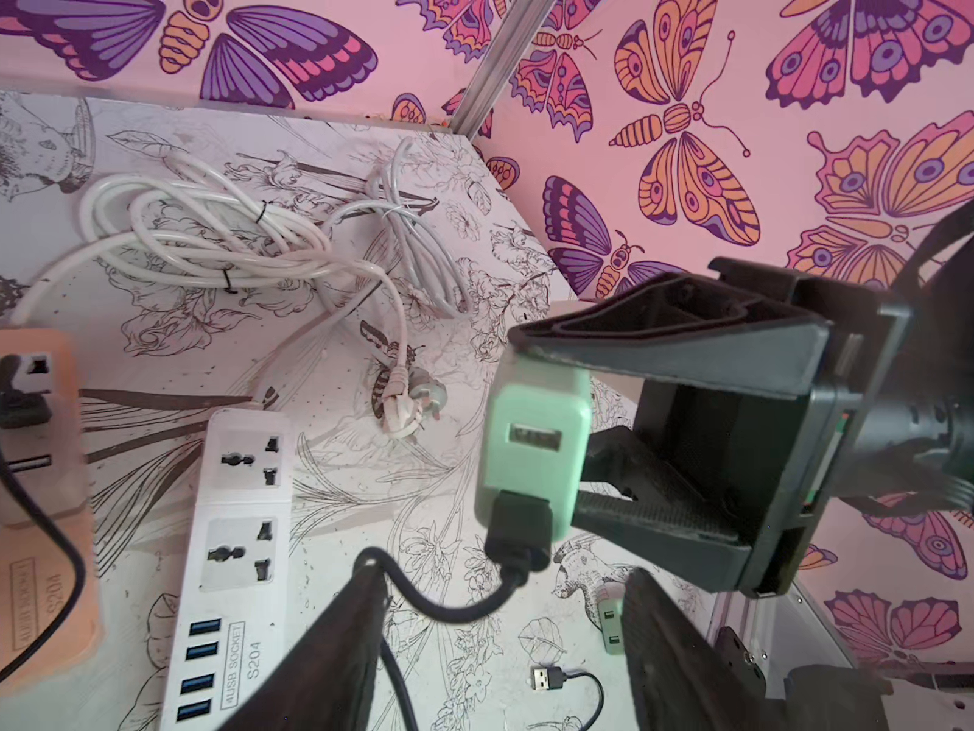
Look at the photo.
Operator: In the approach direction, what's the distance between the fingertips and the stiff plug seen at (518, 533) in cm? Reply in plain English.
Robot: 0.6 cm.
Operator: how do i move the hand so it points straight at the stiff plug seen at (518, 533), left/right and up/down
(Unit: cm) Reply in plain English.
Robot: You'd go 0.2 cm right and 1.1 cm up.
